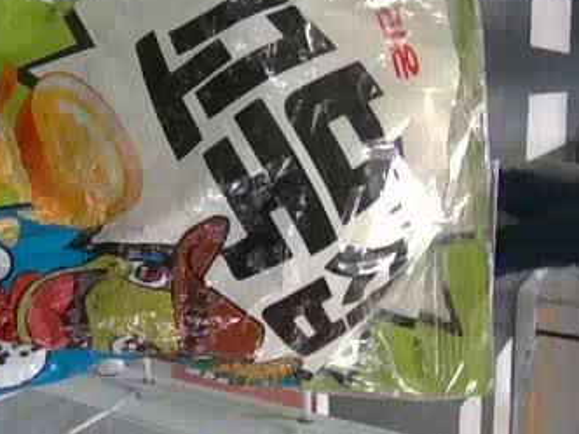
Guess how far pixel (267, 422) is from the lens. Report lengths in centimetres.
26.8

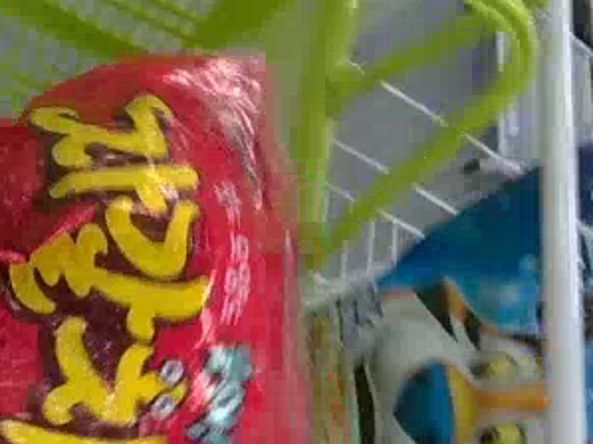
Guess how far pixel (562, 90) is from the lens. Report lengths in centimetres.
31.0

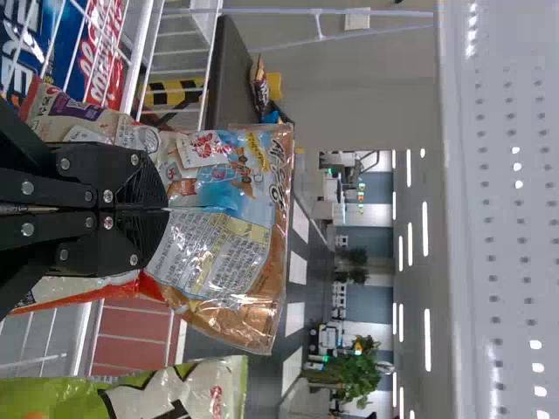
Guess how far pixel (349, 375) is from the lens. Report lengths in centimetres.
648.1

